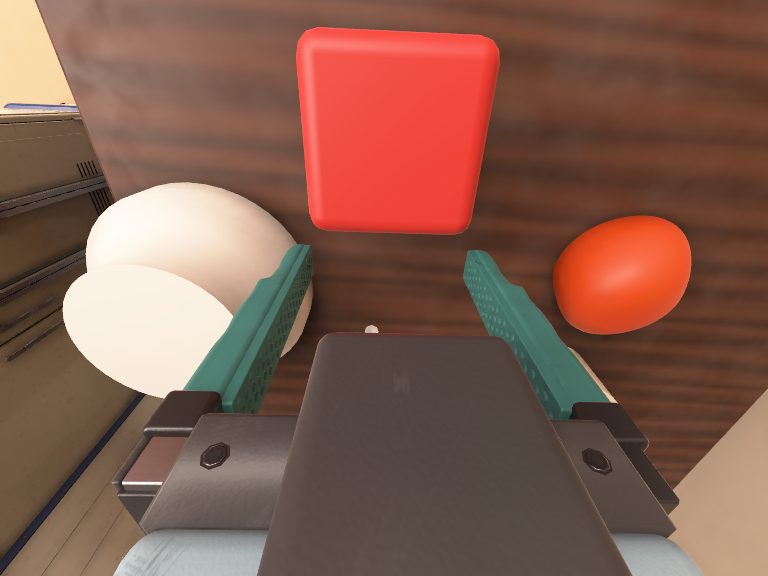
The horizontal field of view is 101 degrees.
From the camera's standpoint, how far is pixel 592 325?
8.89 inches

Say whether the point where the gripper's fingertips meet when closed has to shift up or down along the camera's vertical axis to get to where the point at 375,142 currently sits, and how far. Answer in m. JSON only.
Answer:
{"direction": "up", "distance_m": 0.039}

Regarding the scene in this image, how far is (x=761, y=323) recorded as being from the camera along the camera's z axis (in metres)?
0.27

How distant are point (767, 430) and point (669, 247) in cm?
51.8

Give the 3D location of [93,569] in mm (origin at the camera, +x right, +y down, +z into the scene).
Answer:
(-554, 537, 600)

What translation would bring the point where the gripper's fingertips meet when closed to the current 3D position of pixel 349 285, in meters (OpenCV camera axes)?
(-0.030, 0.012, 0.077)

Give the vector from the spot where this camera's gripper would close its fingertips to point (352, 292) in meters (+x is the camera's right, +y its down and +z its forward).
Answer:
(-0.028, 0.018, 0.081)

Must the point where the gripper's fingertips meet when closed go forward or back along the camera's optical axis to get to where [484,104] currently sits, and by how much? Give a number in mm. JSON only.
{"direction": "back", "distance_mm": 59}

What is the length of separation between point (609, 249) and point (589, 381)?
159 millimetres

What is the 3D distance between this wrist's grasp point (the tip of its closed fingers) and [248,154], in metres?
0.12

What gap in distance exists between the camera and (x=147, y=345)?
18.4cm

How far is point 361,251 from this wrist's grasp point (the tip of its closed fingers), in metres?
0.07

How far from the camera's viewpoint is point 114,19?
163 mm

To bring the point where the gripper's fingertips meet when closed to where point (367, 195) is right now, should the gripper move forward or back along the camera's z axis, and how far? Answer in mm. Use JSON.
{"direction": "back", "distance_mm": 45}

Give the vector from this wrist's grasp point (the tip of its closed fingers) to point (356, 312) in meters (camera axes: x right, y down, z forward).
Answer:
(-0.025, 0.034, 0.090)

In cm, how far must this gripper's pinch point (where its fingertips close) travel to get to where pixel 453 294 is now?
9.9

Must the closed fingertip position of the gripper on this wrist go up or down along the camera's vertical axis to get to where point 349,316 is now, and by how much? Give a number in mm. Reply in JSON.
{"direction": "down", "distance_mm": 38}

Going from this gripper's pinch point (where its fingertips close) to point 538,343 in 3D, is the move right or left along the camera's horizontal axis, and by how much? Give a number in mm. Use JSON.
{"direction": "right", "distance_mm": 46}

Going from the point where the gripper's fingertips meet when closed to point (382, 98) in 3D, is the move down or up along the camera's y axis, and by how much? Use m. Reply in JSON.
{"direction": "up", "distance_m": 0.050}
